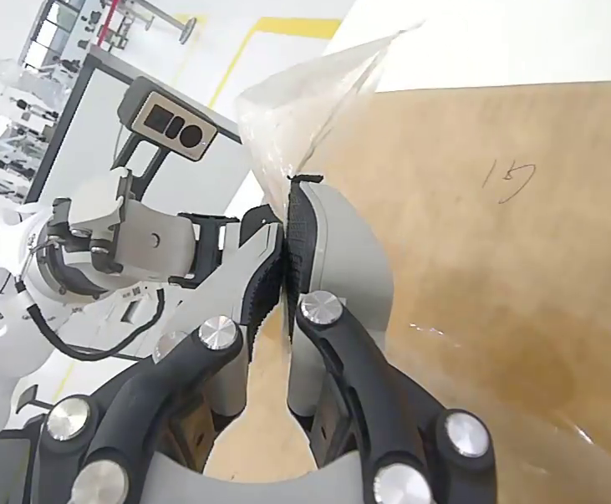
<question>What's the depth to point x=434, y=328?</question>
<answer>Its depth is about 16.1 cm.</answer>
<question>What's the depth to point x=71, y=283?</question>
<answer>Its depth is about 25.5 cm.</answer>
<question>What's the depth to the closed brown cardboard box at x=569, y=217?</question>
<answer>Its depth is about 13.6 cm.</answer>
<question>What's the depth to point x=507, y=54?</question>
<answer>Its depth is about 37.9 cm.</answer>
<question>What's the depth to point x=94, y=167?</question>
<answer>Its depth is about 76.3 cm.</answer>
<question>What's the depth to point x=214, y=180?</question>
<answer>Its depth is about 91.0 cm.</answer>
